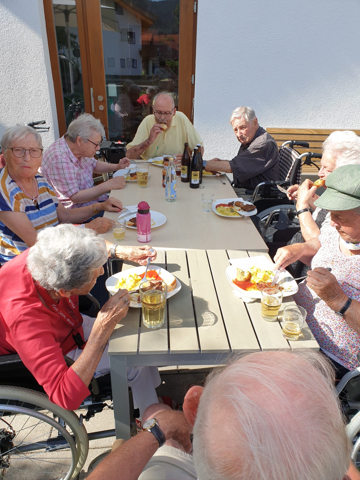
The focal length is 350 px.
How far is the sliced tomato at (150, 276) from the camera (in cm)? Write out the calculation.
Endpoints: (139, 274), (162, 280)
Physical size ≈ 11.8 cm
Apparent size = √((162 - 139)² + (280 - 274)²) = 24 px
Depth = focal length × physical size / apparent size = 350 × 11.8 / 24 = 172.1 cm
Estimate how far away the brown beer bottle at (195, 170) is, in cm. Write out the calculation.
Endpoints: (196, 146), (194, 188)
Physical size ≈ 38.0 cm
Apparent size = √((196 - 194)² + (188 - 146)²) = 42 px
Depth = focal length × physical size / apparent size = 350 × 38.0 / 42 = 316.7 cm
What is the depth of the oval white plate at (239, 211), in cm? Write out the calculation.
Endpoints: (212, 210), (256, 209)
Physical size ≈ 34.7 cm
Apparent size = √((256 - 212)² + (210 - 209)²) = 44 px
Depth = focal length × physical size / apparent size = 350 × 34.7 / 44 = 276.0 cm
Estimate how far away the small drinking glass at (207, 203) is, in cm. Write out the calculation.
Endpoints: (207, 192), (207, 211)
Physical size ≈ 14.4 cm
Apparent size = 211 - 192 = 19 px
Depth = focal length × physical size / apparent size = 350 × 14.4 / 19 = 265.3 cm
